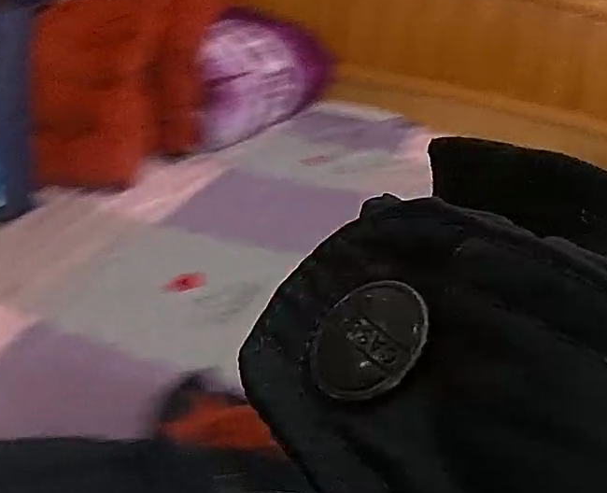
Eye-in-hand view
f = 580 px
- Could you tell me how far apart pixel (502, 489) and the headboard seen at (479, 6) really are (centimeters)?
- 166.2 cm
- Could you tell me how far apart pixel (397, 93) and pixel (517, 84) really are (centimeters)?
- 34.8 cm
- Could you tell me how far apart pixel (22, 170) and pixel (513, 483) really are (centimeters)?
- 96.9 cm
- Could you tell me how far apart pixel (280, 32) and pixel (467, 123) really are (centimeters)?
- 59.2 cm
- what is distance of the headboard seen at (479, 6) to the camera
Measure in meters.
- 1.489 m
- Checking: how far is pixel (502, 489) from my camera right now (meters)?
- 0.061 m
